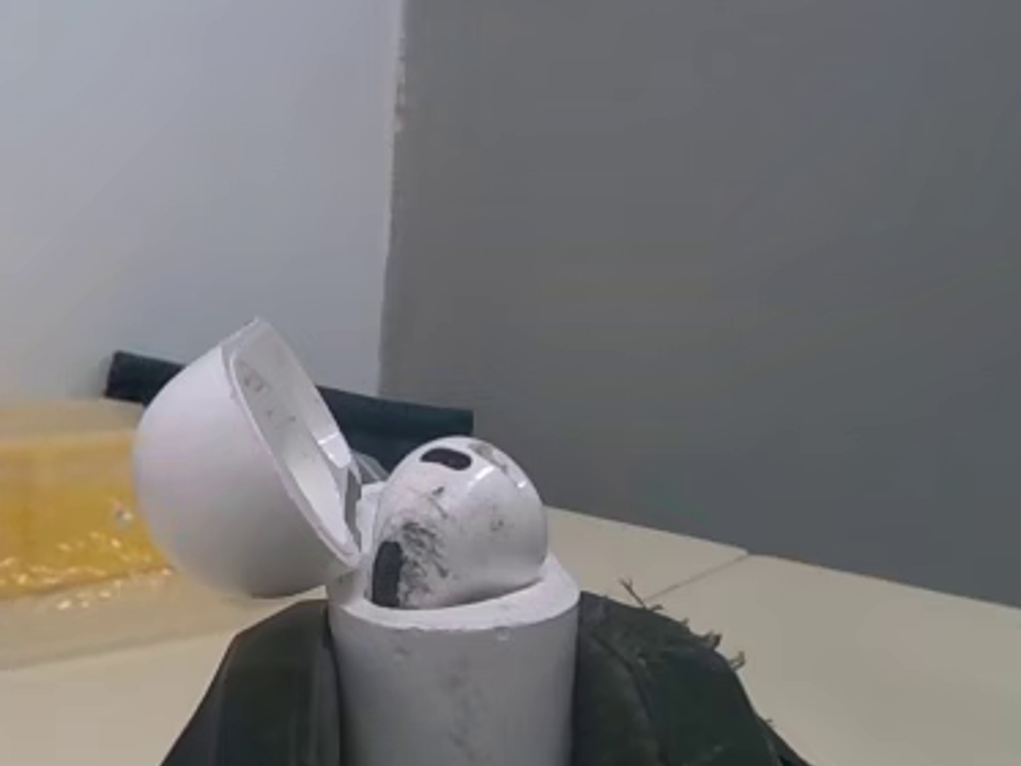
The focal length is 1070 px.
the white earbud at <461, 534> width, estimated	0.014 meters
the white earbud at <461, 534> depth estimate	0.083 meters
